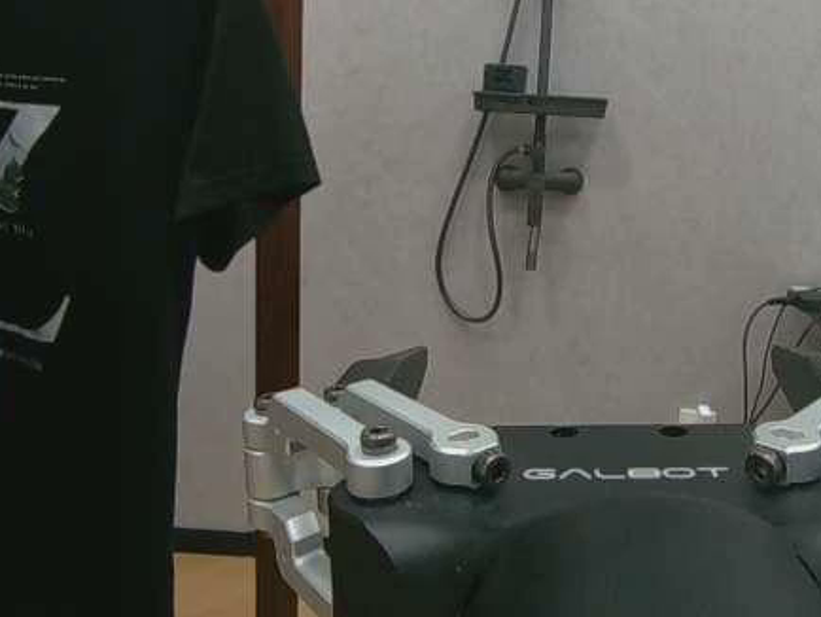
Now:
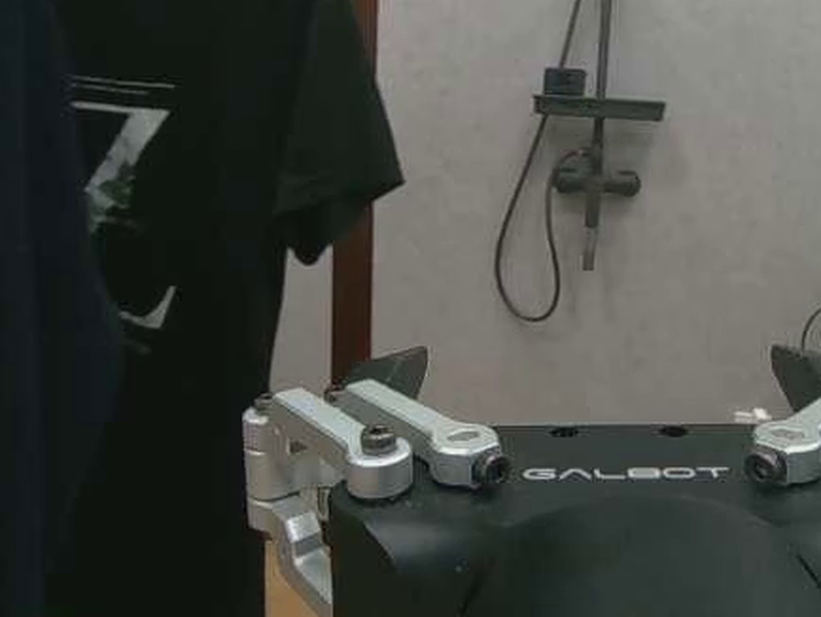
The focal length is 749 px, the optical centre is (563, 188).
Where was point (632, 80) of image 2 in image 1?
[574, 77]
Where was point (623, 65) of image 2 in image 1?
[564, 61]
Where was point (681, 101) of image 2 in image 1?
[624, 98]
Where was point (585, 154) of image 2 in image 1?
[526, 151]
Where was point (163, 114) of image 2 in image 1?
[54, 110]
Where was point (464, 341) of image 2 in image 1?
[405, 344]
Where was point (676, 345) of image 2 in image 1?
[620, 344]
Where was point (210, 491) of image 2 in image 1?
[110, 517]
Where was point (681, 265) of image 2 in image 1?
[625, 263]
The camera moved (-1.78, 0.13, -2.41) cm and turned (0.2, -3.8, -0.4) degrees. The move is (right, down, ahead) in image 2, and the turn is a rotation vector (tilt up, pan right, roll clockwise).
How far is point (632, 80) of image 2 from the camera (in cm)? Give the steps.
In image 1: (574, 77)
Lens distortion: small
Without the rotation = (574, 77) rotated by (-0.2, 3.8, 0.4) degrees = (625, 80)
Disparity in x = 625 - 632 = -7 px, too small to triangulate
Estimated depth ≈ 168.5 cm
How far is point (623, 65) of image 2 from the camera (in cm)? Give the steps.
In image 1: (564, 61)
Lens distortion: small
Without the rotation = (564, 61) rotated by (-0.2, 3.8, 0.4) degrees = (615, 64)
Disparity in x = 615 - 623 = -8 px, too small to triangulate
Estimated depth ≈ 168.4 cm
